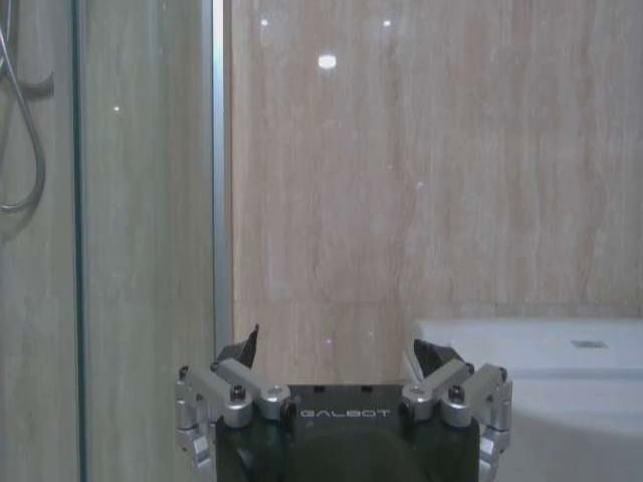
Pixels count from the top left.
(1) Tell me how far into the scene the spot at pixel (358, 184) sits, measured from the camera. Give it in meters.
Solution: That's 0.677 meters.
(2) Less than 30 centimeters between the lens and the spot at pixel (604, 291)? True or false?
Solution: False
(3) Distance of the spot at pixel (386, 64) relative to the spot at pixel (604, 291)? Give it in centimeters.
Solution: 55.1 centimeters
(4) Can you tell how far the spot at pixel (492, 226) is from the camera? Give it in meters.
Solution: It's 0.654 meters away.
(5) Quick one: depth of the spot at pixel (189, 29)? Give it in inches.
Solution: 25.7 inches.
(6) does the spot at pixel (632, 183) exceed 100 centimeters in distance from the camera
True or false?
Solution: False
